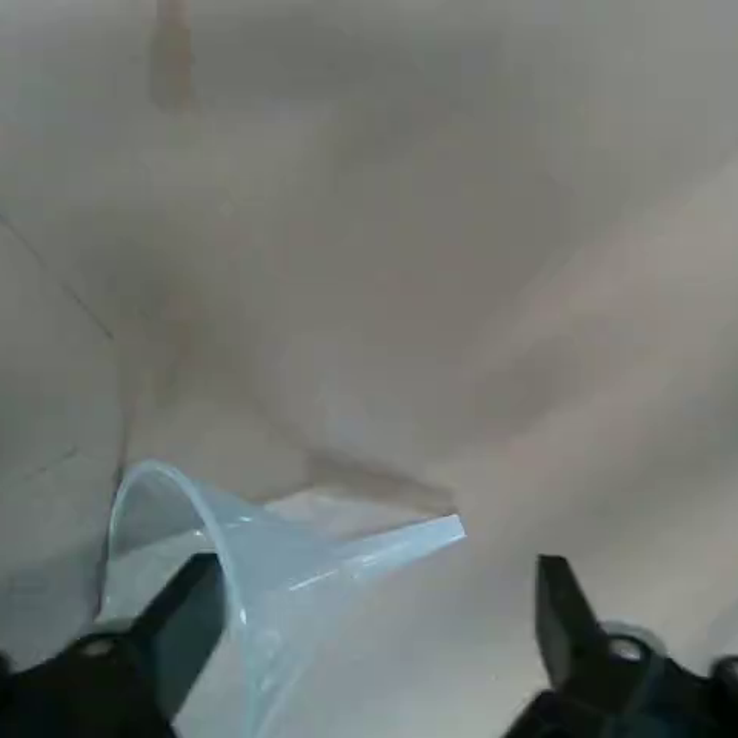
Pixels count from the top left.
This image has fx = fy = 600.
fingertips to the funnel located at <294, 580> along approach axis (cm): 6.0
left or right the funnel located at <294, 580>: left
